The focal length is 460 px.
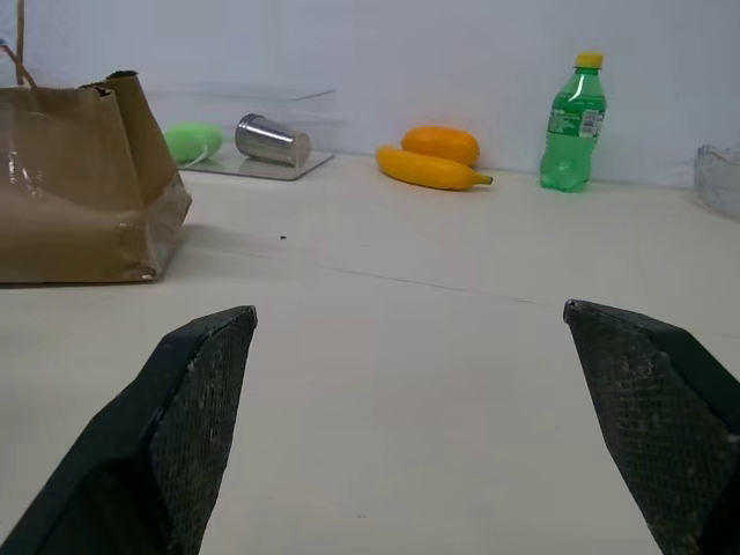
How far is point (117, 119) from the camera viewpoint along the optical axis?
0.28 meters

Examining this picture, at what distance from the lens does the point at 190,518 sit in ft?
0.22

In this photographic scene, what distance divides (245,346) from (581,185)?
591mm

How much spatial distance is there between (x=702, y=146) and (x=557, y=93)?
197 mm

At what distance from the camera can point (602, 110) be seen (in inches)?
21.18

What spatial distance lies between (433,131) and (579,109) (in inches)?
7.53

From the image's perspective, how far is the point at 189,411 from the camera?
0.07 meters

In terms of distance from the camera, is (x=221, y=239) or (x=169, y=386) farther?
(x=221, y=239)

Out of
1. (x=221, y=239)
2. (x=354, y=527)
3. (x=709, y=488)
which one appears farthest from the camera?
(x=221, y=239)

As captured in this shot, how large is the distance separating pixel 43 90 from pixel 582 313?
323 millimetres

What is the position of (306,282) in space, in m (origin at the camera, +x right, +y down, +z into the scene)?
(-0.040, 0.002, 0.328)

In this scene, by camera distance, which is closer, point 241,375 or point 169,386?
point 169,386

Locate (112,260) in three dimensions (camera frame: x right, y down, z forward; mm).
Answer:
(-167, -13, 301)

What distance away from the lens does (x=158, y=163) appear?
0.33m

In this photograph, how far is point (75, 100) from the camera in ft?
0.89

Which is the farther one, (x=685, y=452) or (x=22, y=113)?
(x=22, y=113)

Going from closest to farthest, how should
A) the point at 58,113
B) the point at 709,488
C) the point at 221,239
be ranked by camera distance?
the point at 709,488 → the point at 58,113 → the point at 221,239

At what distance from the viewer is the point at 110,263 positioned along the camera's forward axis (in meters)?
0.30

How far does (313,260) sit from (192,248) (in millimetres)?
104

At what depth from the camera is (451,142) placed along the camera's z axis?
0.63m

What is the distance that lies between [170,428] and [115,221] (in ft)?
0.90

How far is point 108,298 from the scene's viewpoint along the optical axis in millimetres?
297

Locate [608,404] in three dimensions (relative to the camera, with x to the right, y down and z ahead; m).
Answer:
(0.047, 0.024, 0.086)
